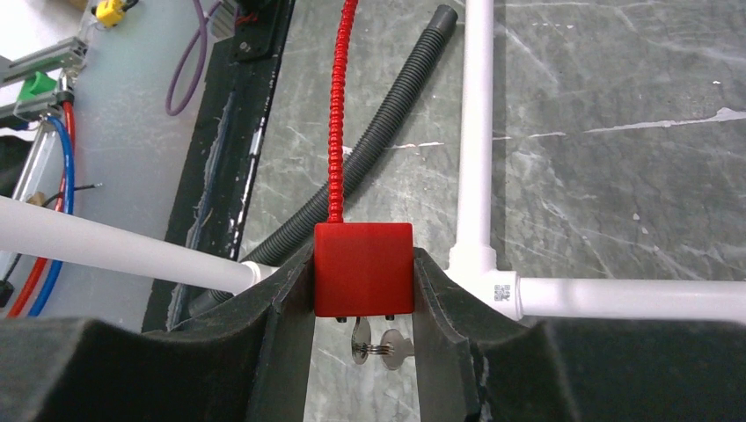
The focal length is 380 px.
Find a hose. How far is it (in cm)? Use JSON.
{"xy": [294, 232], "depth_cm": 35.9}
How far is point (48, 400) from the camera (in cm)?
3.2
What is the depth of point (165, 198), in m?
0.489
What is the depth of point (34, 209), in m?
0.195
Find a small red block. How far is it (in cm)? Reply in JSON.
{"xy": [363, 251], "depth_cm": 13.1}
